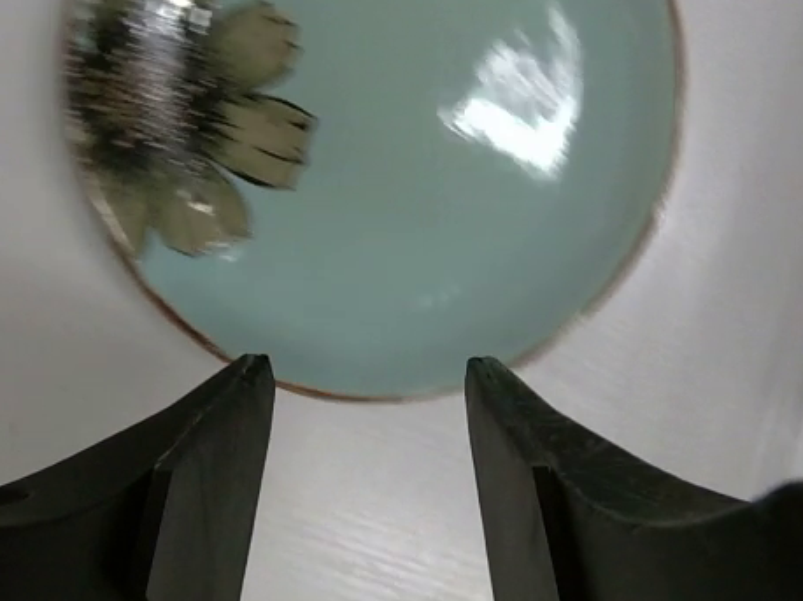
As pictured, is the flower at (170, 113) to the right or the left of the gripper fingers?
Left.
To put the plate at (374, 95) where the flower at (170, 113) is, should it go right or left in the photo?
Left.
